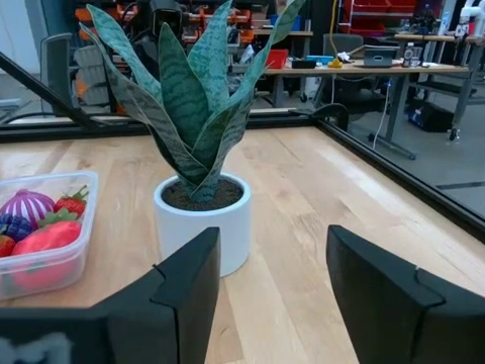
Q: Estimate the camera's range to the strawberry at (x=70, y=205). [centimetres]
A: Looks like 36 cm.
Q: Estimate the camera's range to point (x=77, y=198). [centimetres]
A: Looks like 38 cm.
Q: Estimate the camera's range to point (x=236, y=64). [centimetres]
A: Looks like 228 cm.
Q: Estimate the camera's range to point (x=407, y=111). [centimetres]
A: Looks like 383 cm.
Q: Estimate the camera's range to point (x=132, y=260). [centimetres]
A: Looks like 33 cm.
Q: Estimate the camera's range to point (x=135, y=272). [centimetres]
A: Looks like 32 cm.
